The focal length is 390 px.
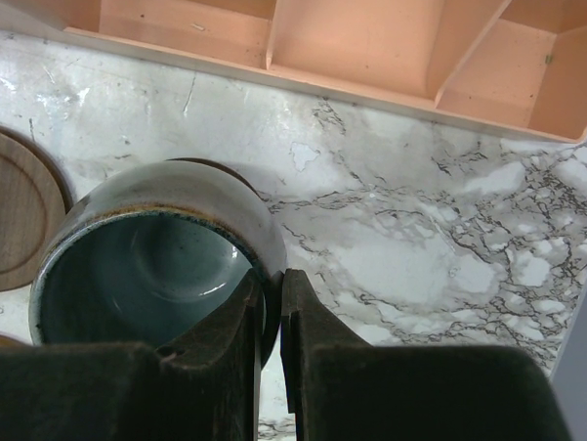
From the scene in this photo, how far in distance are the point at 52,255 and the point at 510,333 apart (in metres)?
0.281

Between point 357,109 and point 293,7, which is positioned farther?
point 357,109

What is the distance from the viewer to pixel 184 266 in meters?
0.183

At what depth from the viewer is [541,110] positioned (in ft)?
0.726

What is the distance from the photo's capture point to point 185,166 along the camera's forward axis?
145mm

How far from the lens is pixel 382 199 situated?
230 millimetres

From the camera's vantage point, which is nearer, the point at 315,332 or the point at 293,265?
the point at 315,332

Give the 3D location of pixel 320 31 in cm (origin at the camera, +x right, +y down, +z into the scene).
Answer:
(1.3, -8.7, 17.9)

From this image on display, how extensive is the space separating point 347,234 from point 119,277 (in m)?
0.128

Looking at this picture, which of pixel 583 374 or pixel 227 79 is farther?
pixel 583 374

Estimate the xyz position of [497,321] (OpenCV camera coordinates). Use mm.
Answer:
(141, 70, 263)

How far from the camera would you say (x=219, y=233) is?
0.399 ft

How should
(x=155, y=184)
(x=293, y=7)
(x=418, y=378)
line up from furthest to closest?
(x=293, y=7)
(x=155, y=184)
(x=418, y=378)

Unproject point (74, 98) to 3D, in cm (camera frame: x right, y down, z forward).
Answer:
(-11.1, -6.2, 19.5)

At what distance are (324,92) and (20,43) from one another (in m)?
0.150

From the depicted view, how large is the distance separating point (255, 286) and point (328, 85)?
99 mm

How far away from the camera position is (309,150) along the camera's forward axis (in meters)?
0.217

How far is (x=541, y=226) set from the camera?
0.250m

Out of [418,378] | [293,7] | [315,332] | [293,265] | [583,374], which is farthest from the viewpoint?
[583,374]

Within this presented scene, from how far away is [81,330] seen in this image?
140mm

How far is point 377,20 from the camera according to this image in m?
0.182

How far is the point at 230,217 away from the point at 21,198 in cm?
13.9

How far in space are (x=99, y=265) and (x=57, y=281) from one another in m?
0.029
